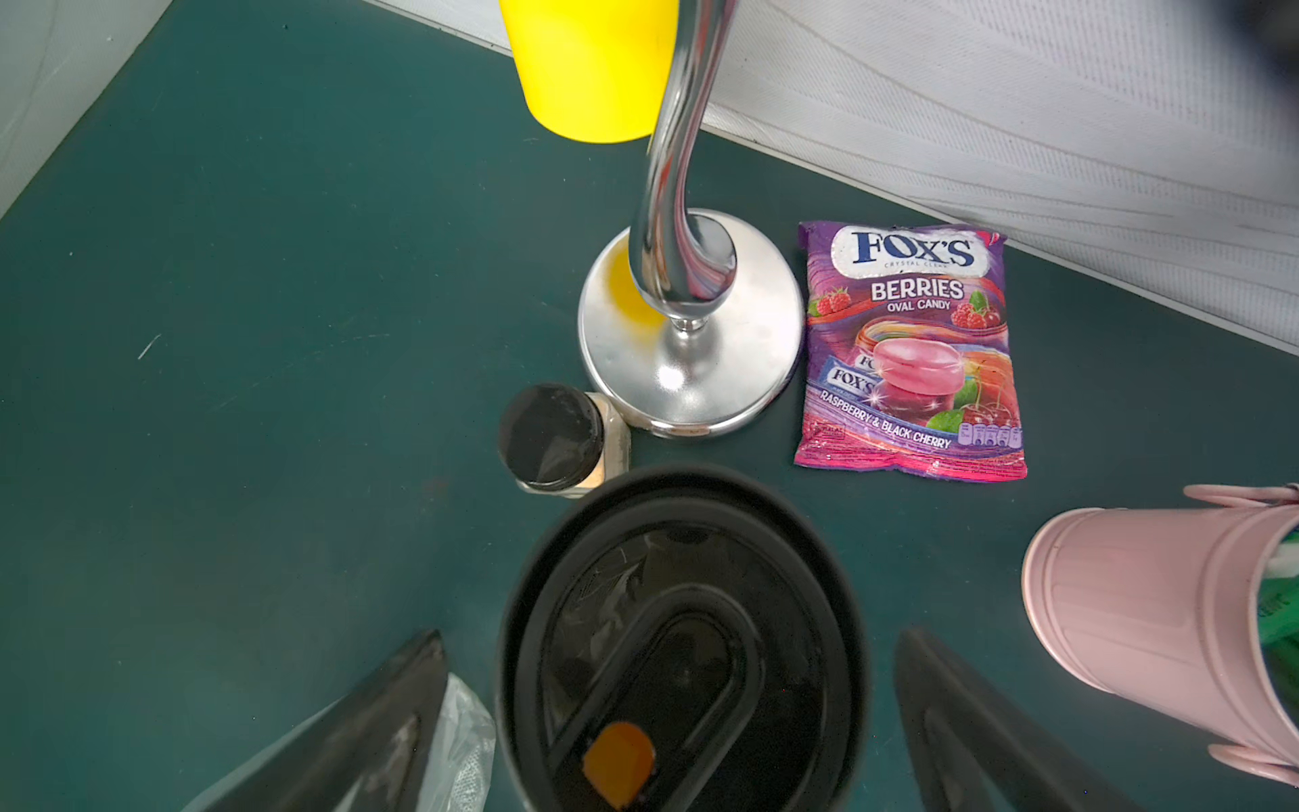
The bag @ [913, 404] measures 12.0 cm across.
Measured across, the black lid @ [552, 427] comes to 4.4 cm.
Looking through the camera, the black lid @ [552, 427] is about 19.3 cm away.
The camera is separated from the bag @ [913, 404] by 26.9 cm.
